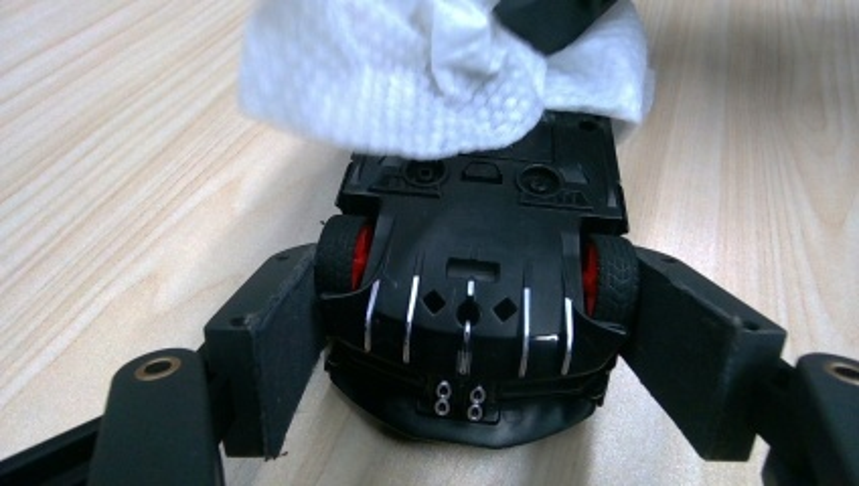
need width of the black toy car at x=475, y=270
(a) 11.3 cm (b) 3.1 cm (c) 5.9 cm (d) 21.6 cm
c
Of the two, the wipe at x=404, y=77 and the black toy car at x=475, y=270, which is closest to the camera?
(a) the black toy car (b) the wipe
a
